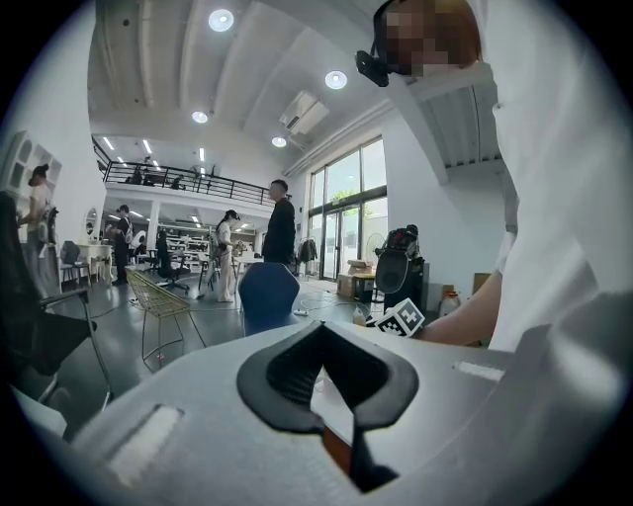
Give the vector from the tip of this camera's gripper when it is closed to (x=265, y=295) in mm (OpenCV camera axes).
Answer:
(-392, 302, 923)

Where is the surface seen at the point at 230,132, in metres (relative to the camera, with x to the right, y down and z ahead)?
(-3.453, -4.581, 4.538)

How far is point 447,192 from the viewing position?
2.182 m

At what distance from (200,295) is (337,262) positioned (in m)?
3.647

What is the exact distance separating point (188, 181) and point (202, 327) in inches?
211.98

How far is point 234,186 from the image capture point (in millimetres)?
5026

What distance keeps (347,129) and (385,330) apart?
17.229 ft

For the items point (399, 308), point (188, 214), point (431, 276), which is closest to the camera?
point (399, 308)

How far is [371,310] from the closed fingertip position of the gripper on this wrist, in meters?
2.681

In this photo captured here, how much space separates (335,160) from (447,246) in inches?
179.59

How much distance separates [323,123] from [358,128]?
4.328 feet

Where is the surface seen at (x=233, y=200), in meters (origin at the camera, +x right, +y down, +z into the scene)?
(-3.121, -1.779, 4.977)

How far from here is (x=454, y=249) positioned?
209.1cm

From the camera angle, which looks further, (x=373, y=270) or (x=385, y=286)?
(x=373, y=270)

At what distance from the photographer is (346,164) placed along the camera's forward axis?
4.636m

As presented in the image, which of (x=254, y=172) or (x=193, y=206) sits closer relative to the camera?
(x=193, y=206)

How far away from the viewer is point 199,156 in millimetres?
4207

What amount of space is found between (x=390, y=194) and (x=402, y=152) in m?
1.073

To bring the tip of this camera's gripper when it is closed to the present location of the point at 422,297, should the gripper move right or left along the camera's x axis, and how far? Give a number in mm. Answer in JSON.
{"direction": "right", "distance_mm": 1666}

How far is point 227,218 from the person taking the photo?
257.5cm

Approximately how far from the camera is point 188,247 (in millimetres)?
4476

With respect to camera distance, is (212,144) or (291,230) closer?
(291,230)

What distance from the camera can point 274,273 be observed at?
3.715ft

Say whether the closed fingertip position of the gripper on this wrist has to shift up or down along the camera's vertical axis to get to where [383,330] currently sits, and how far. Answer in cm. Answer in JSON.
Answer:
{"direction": "down", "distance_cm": 14.0}

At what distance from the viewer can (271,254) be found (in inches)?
59.22

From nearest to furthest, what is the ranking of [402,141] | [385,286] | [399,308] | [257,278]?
[399,308] < [257,278] < [385,286] < [402,141]

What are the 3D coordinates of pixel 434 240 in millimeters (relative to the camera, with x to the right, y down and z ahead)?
(2196, -135, 2381)
